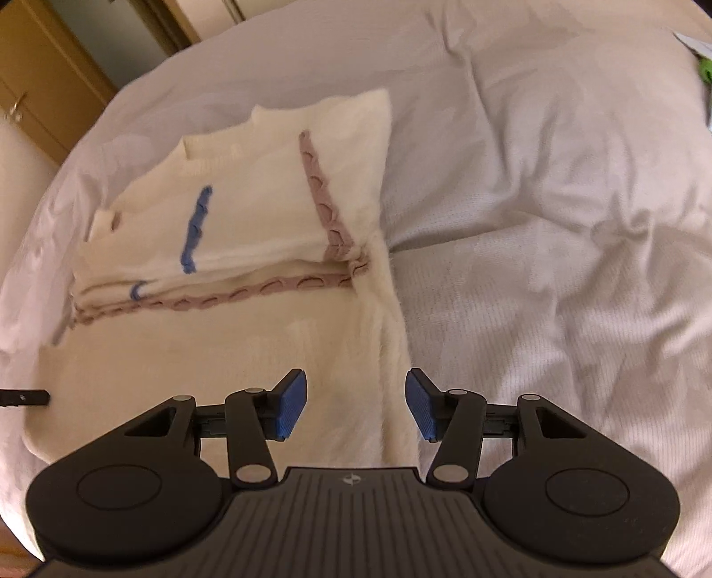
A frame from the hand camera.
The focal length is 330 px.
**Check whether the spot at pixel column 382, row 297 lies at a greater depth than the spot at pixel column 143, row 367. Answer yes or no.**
No

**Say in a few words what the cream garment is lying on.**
a wrinkled pale sheet

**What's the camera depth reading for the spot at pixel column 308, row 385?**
194 mm

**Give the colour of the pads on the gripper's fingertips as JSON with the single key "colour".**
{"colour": "blue"}

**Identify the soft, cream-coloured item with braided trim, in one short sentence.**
It is a partly folded piece of knitwear or fabric, probably a sweater.

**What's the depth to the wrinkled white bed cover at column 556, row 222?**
201 mm

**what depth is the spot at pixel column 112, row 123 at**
620 mm

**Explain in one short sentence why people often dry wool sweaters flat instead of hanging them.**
Wet wool is heavy, so hanging it can stretch the sweater out of shape.

